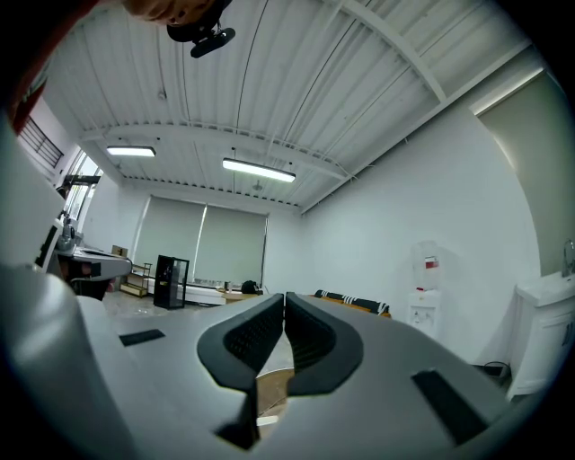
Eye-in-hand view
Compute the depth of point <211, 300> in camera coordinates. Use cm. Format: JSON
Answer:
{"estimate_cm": 272.2}
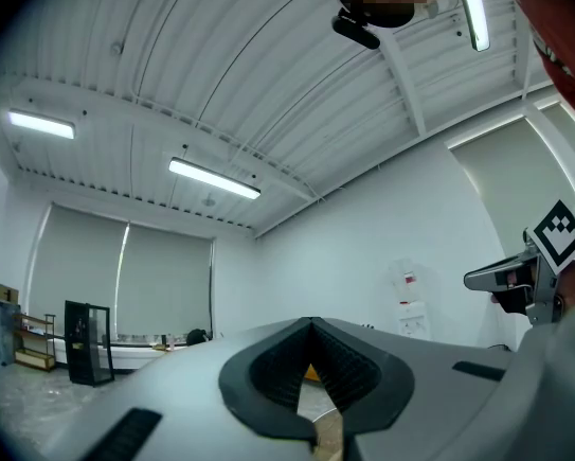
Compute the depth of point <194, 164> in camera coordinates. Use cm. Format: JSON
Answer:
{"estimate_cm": 164.9}
